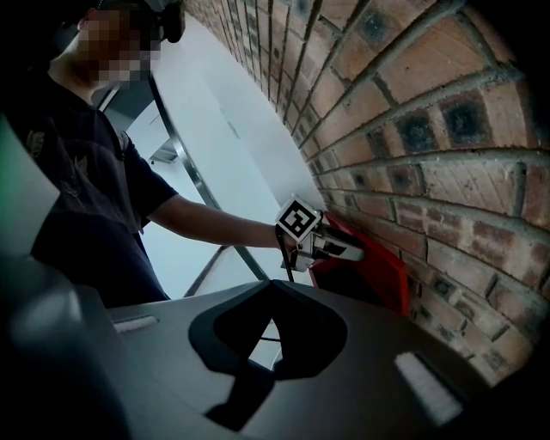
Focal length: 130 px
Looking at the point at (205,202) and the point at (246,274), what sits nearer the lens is the point at (205,202).
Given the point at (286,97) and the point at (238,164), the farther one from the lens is the point at (238,164).
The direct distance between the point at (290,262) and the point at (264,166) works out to 39.2cm.
